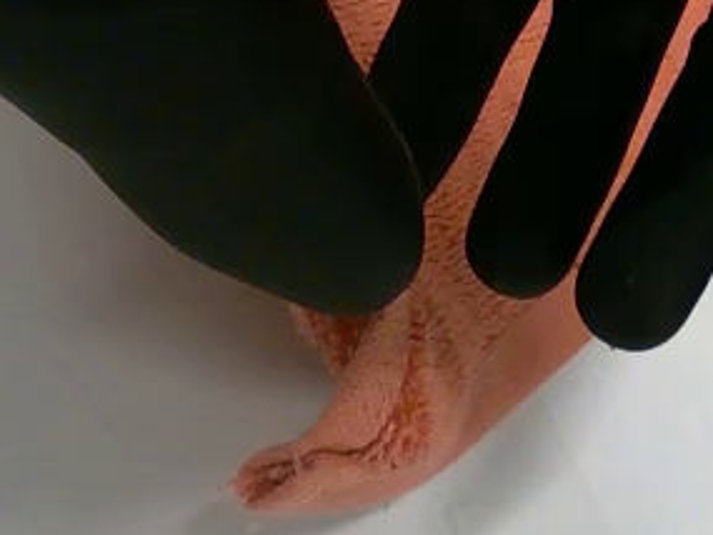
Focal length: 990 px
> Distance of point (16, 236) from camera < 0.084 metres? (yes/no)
no
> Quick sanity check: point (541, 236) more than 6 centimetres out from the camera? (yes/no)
yes
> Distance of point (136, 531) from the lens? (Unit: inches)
6.0
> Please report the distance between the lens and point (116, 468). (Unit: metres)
0.155
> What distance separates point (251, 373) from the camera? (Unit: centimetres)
17.3
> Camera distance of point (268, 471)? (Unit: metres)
0.156
